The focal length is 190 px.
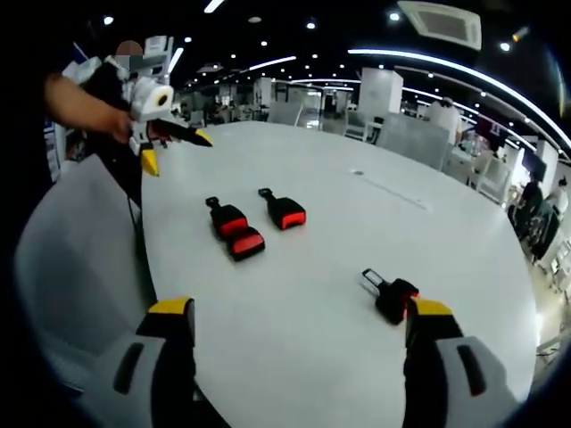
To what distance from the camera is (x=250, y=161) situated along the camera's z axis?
2.040 feet

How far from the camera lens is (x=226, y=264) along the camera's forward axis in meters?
0.254

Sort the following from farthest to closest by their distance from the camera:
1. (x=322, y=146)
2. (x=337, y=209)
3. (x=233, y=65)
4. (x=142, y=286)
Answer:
1. (x=233, y=65)
2. (x=322, y=146)
3. (x=337, y=209)
4. (x=142, y=286)

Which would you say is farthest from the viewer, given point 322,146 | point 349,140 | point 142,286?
point 349,140

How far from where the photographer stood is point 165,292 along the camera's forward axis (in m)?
0.200

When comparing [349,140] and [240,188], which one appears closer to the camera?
[240,188]

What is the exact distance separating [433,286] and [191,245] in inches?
15.67

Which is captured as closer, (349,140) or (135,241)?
(135,241)

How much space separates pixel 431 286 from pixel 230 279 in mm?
303

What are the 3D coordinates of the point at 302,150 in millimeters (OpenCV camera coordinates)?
(45, -300, 779)

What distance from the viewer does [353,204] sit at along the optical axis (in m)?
0.415

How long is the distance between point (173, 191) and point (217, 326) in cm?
39.7

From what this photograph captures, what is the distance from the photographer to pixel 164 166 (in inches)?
23.92

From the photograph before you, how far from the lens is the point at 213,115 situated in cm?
494.3

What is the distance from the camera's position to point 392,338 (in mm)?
167

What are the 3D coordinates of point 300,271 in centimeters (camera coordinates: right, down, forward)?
(1.2, 7.2, 25.3)

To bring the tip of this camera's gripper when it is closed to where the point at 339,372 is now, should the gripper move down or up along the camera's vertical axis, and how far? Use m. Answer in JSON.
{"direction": "down", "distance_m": 0.093}

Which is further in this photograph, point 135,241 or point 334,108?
point 334,108

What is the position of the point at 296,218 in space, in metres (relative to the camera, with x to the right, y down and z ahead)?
(0.009, -0.001, 0.326)

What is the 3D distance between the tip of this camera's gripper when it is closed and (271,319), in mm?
88

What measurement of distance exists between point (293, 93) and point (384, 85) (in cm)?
309.2

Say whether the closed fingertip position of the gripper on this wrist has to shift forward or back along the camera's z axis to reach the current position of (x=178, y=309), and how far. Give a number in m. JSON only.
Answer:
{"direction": "back", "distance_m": 0.045}

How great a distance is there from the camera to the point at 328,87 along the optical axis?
5.239 metres

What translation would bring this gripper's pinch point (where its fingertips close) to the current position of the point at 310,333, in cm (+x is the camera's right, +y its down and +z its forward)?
(1.6, 6.4, 5.4)

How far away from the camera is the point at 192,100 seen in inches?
188.35

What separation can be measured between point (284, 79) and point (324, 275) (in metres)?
7.479

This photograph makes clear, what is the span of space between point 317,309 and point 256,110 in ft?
18.630
